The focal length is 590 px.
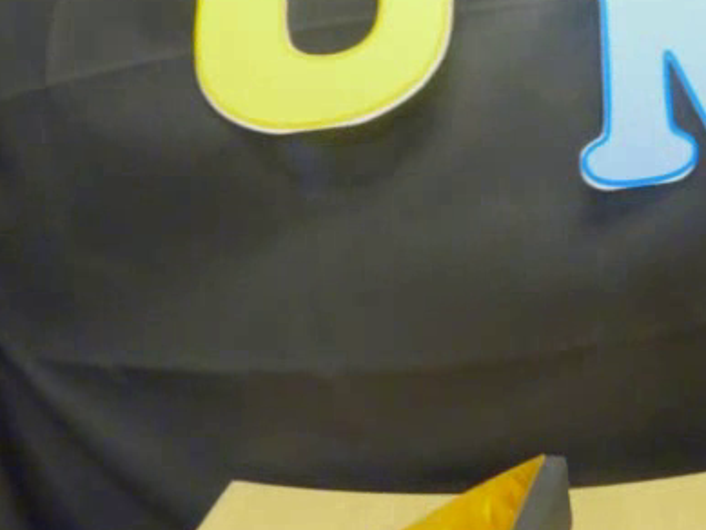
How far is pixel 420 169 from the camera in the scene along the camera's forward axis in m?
0.590

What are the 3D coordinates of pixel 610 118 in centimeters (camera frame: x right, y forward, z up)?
(25.3, 52.4, 16.8)

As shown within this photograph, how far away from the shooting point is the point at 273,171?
0.633 metres

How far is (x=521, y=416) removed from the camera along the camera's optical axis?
651 mm

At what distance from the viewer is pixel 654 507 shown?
54.4cm

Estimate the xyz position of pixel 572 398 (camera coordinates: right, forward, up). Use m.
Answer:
(0.242, 0.629, -0.181)

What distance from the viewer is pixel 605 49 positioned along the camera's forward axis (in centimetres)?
50.5

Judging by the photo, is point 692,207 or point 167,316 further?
point 167,316

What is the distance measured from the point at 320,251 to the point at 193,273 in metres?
0.175

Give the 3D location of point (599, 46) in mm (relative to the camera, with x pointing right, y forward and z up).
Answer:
(234, 506, 252)

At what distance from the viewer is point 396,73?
22.67 inches

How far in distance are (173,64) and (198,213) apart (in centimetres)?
19.3

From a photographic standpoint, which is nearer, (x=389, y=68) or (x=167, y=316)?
(x=389, y=68)

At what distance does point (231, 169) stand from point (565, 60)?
0.387 meters

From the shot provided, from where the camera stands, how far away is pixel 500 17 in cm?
52.7

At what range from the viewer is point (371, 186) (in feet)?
1.994

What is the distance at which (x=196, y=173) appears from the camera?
661mm

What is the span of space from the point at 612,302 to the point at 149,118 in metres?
0.591

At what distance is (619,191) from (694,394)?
0.996ft

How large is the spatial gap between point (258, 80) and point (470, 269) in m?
0.330
